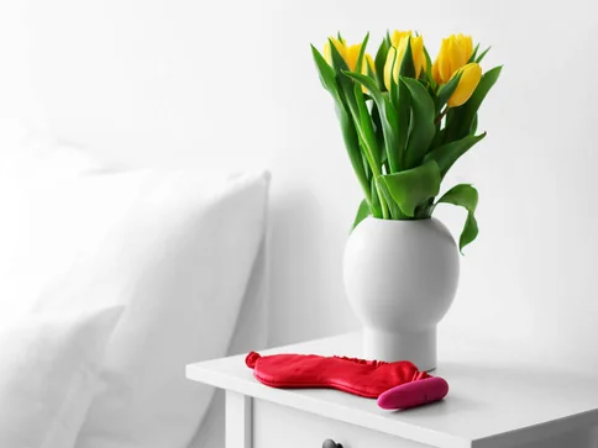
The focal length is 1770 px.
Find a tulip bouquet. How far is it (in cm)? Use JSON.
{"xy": [408, 120], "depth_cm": 192.7}
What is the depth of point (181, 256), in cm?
235.2
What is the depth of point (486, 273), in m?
2.183
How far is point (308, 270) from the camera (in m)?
2.411
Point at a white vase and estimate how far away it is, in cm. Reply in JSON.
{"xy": [400, 286], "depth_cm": 193.5}
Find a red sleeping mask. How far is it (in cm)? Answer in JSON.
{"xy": [350, 377], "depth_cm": 190.5}
